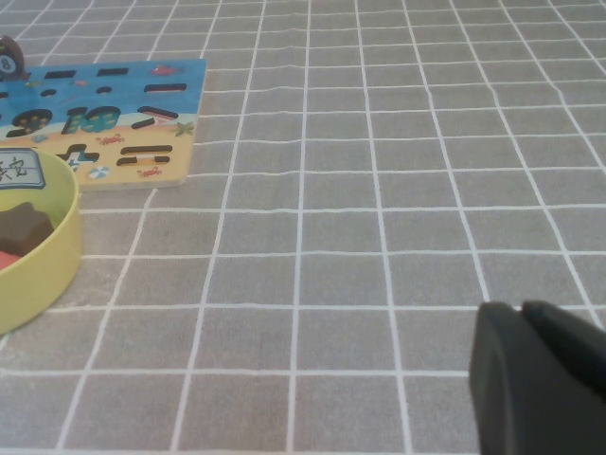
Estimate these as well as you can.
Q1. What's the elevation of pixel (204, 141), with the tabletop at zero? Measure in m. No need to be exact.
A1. It's 0.00 metres up.

